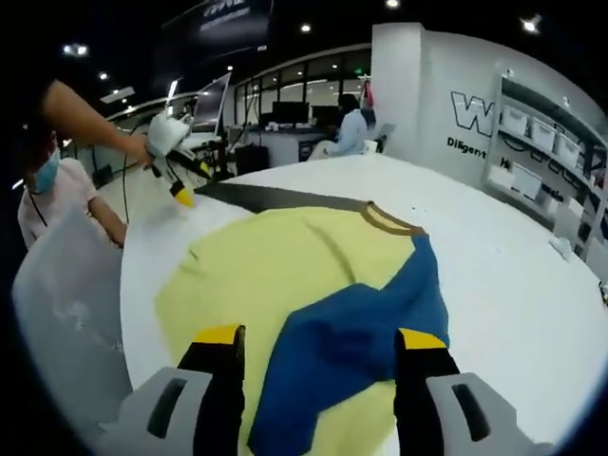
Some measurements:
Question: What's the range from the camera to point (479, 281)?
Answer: Point (479, 281) sits about 23.6 centimeters away.

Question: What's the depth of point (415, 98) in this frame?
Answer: Close to 172.5 centimeters.

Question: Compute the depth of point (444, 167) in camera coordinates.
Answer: Depth: 204.7 centimeters.

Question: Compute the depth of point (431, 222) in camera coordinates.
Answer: Point (431, 222) sits about 38.7 centimeters away.

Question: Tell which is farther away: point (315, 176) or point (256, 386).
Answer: I'd go with point (315, 176).

